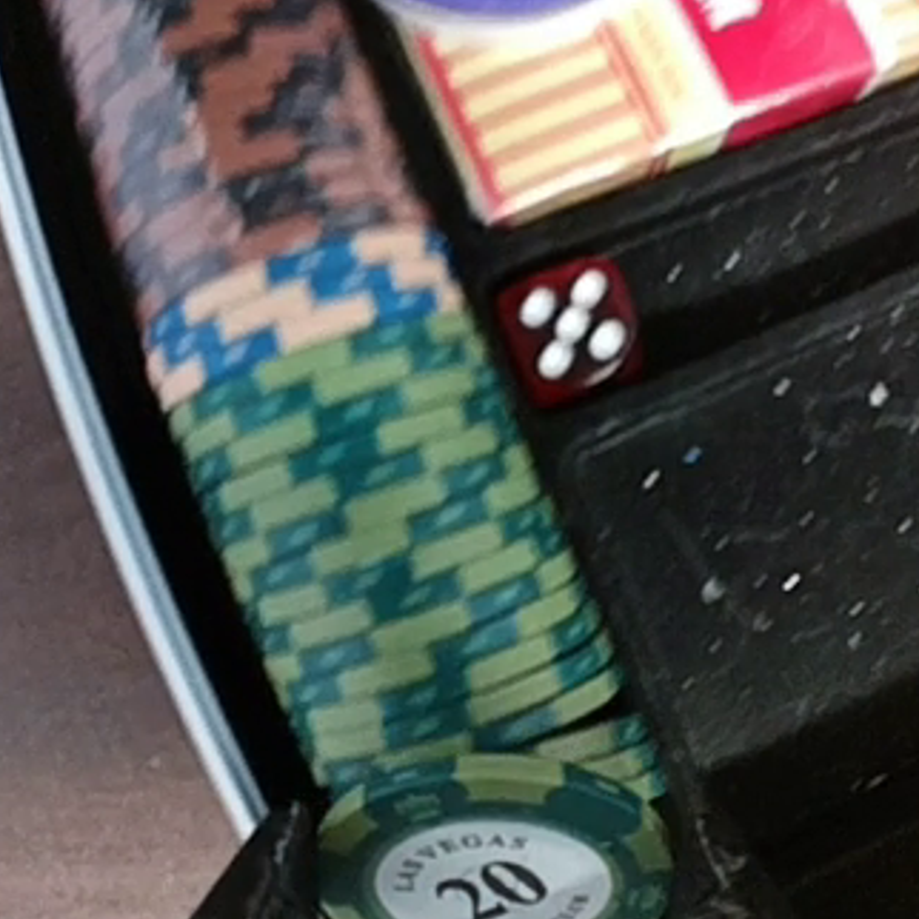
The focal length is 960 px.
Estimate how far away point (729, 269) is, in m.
0.138
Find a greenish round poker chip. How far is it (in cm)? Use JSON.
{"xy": [480, 866], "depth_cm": 8.4}
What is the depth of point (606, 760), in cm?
10.2
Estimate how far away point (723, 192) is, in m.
0.134
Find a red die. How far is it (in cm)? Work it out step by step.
Location: (563, 318)
Endpoints: (548, 268), (596, 388)
Apparent span = sqrt((596 - 548)^2 + (388 - 268)^2) = 129 px
Physical span ≈ 1.7 cm
Distance = focal length * physical span / apparent span = 960 * 1.7 / 129 = 12.7 cm
